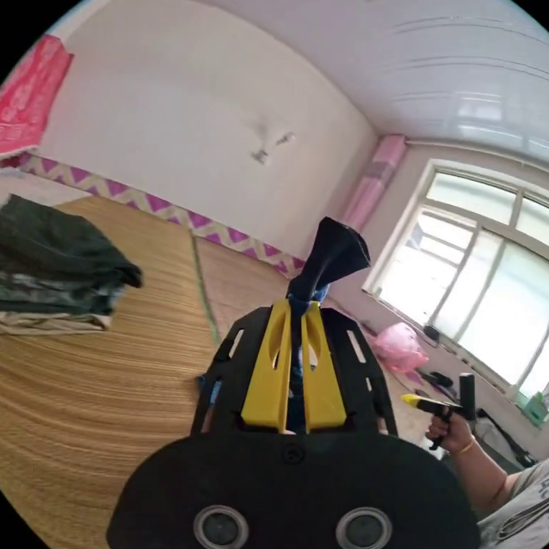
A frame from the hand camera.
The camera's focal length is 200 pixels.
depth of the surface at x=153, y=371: 0.42 m
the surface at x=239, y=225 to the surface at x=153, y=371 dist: 2.29 m
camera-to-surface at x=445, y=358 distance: 1.36 m
